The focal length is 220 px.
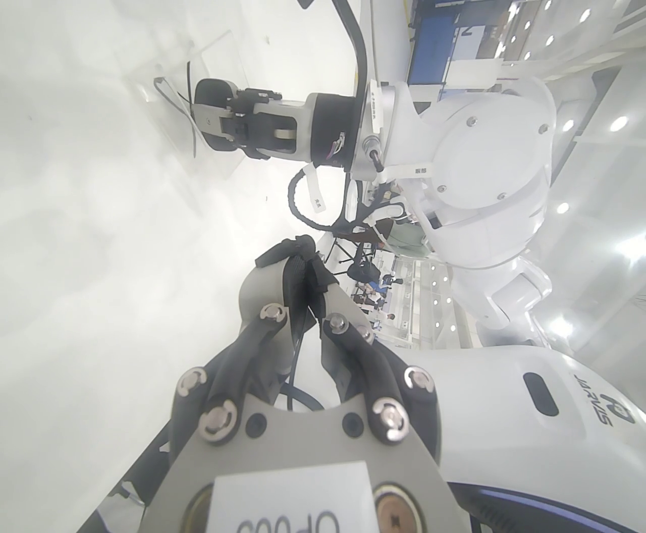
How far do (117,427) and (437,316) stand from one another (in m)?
6.052

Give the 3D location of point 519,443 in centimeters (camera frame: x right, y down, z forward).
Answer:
(28.4, 24.4, 30.7)

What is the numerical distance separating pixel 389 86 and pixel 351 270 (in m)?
3.634

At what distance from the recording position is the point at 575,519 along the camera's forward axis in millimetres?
263

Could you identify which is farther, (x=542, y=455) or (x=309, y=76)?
(x=309, y=76)

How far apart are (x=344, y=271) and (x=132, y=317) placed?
12.300ft

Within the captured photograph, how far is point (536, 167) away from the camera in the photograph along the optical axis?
0.160 meters

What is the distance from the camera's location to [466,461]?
32.4 cm

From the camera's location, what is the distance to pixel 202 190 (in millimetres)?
267

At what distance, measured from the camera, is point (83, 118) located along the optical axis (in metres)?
0.162

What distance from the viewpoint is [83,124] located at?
0.535 ft

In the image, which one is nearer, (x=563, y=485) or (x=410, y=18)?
(x=563, y=485)

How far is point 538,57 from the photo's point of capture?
4243mm

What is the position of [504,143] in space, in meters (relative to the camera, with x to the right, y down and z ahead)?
(0.132, -0.083, 0.153)

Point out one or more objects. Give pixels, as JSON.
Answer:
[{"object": "clear plastic box", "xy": [225, 54]}, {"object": "black zip tie", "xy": [303, 249]}]

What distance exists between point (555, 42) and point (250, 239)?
6.981 meters

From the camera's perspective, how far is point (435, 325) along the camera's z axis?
17.196 feet

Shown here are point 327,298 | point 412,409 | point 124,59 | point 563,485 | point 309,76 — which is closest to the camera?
point 412,409
